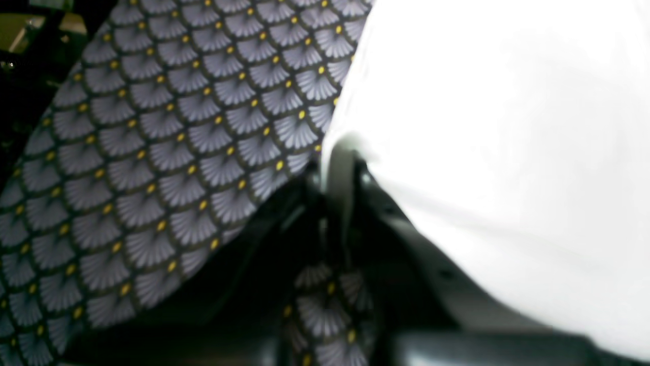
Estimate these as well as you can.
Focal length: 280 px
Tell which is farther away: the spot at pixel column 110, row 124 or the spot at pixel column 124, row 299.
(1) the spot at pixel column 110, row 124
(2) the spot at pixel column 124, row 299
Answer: (1) the spot at pixel column 110, row 124
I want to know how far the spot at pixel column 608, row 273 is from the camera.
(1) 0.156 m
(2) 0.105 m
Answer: (1) 0.156 m
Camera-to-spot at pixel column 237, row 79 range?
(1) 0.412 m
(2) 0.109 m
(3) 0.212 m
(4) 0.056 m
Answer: (3) 0.212 m
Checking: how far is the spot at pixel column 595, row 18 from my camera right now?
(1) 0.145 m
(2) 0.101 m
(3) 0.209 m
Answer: (3) 0.209 m
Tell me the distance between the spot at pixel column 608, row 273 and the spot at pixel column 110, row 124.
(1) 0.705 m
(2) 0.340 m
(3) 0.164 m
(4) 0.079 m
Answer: (2) 0.340 m
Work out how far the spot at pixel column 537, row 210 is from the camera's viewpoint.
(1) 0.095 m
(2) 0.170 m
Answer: (2) 0.170 m
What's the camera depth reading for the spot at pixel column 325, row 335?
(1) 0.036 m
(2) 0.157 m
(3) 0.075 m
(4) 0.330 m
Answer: (2) 0.157 m
